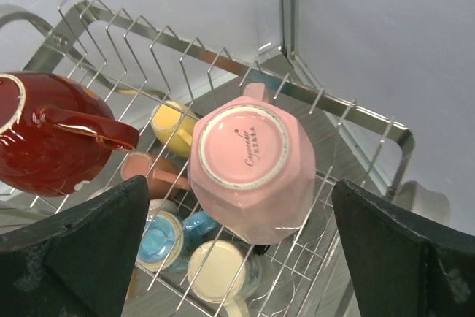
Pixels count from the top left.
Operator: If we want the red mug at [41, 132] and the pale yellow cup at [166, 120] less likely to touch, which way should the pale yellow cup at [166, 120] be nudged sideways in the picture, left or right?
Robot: right
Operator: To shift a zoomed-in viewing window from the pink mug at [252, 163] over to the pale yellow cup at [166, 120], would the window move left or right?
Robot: left
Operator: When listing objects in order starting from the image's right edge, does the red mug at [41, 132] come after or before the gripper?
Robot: after
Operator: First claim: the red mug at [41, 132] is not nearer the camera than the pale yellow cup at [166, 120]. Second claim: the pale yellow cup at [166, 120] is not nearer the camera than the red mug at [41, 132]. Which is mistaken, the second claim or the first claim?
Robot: the first claim
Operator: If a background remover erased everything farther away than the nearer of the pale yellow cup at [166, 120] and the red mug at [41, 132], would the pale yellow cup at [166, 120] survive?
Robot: no
